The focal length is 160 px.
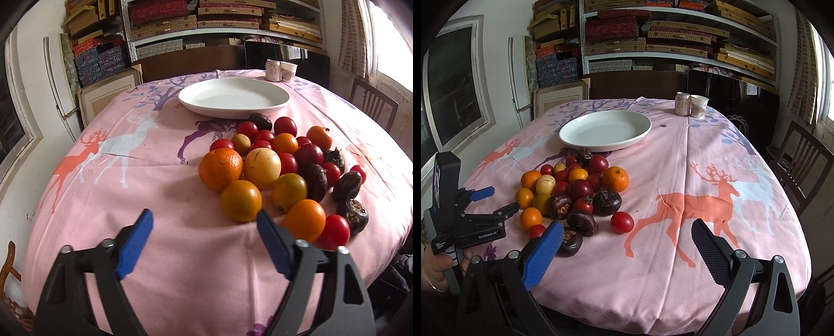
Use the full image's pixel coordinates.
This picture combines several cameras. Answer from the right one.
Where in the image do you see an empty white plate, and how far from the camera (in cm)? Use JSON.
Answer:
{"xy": [605, 131], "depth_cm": 46.1}

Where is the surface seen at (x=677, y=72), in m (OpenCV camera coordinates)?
(0.412, -0.873, 1.088)

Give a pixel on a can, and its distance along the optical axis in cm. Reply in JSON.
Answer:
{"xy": [682, 103], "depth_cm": 55.0}

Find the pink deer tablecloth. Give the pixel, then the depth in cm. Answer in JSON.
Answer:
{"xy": [705, 160], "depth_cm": 33.2}

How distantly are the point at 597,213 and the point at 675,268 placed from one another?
0.135 m

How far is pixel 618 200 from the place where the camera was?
0.235m

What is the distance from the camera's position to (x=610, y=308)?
0.118 meters

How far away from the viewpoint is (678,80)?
3.692 ft

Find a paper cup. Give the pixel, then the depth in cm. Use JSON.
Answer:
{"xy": [699, 106], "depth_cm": 52.4}

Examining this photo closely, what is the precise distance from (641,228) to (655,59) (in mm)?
1499

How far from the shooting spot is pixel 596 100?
2.644 feet

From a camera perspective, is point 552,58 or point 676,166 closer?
point 676,166

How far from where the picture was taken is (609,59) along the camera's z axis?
1.169m

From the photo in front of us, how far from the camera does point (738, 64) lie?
33.55 inches

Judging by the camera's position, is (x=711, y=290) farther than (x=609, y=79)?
No

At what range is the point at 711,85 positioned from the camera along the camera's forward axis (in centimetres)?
101.4

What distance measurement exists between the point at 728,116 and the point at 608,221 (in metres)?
1.389

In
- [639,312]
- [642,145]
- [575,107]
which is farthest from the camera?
[575,107]

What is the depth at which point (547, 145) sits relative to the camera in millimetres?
419

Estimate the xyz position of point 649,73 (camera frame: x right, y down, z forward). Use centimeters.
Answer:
(17.3, -87.8, 114.6)

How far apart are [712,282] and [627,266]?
0.338 ft
